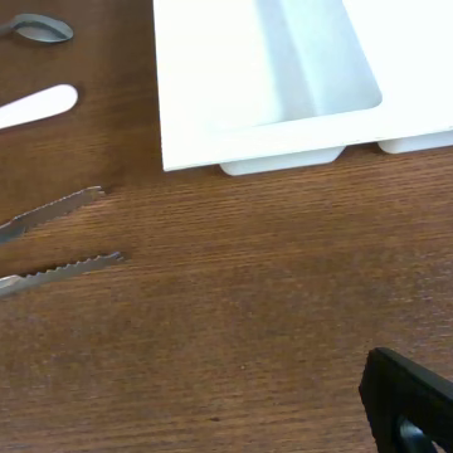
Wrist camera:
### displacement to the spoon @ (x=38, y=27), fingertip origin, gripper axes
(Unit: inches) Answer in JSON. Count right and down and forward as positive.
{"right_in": -3.8, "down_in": -2.9, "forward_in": 9.9}

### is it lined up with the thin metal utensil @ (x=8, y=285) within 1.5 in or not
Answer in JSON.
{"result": false}

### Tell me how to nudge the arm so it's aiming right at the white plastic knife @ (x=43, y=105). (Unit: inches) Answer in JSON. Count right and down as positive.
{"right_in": -3.2, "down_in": -1.1}

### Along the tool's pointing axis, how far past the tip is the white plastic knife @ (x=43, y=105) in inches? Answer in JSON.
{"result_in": 7.6}

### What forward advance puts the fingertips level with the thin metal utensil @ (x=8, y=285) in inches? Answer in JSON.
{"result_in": 3.9}

